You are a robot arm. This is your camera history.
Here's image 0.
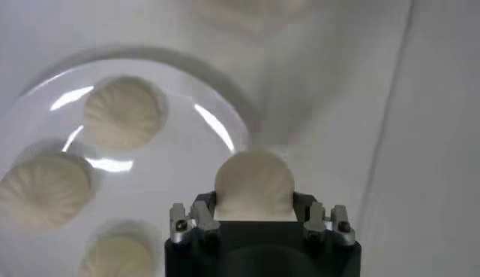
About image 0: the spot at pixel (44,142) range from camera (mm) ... 283
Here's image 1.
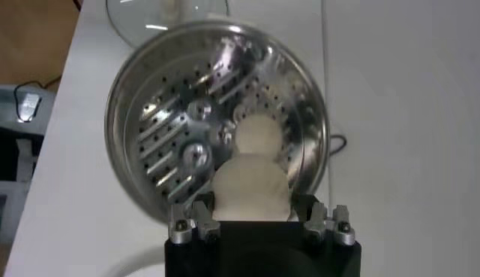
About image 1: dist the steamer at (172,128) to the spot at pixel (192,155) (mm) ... 52
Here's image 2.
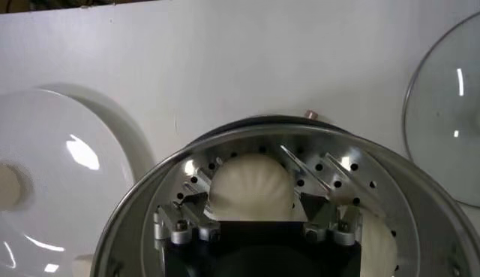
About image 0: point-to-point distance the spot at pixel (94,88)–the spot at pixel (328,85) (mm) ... 307
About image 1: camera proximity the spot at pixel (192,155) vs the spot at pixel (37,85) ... spot at pixel (192,155)
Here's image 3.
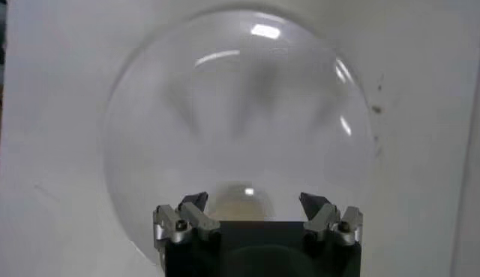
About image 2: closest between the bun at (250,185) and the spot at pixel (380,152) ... spot at pixel (380,152)
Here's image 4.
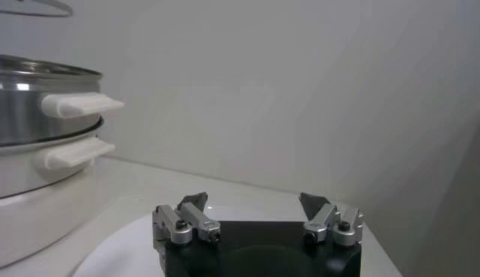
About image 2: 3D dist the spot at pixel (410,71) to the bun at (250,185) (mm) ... 303
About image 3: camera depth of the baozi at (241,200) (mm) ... 311
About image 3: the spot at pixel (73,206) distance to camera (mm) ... 286
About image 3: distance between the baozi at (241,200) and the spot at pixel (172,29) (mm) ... 223
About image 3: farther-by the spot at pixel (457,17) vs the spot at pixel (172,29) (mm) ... 48
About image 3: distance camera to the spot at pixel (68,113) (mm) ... 280
